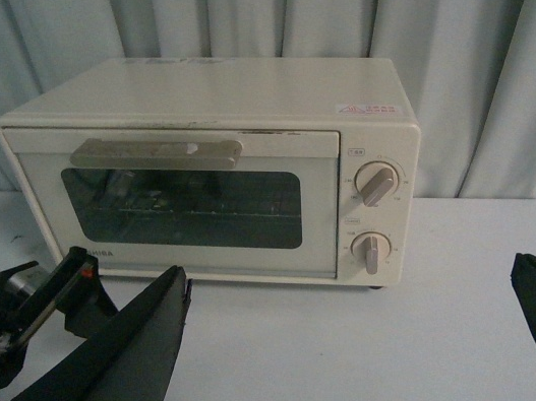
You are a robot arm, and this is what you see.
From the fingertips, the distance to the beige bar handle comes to 25.0 cm.
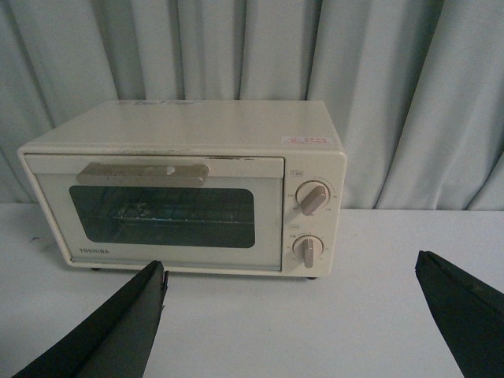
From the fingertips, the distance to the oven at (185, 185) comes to 22.9 cm.
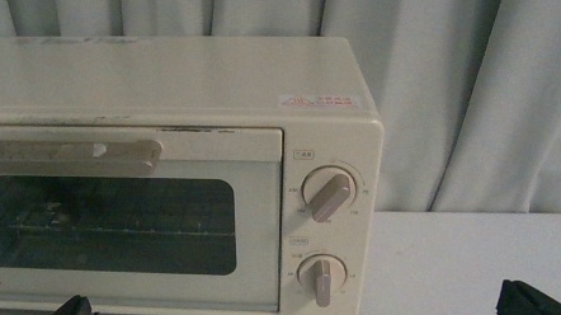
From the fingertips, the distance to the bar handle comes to 25.1 cm.
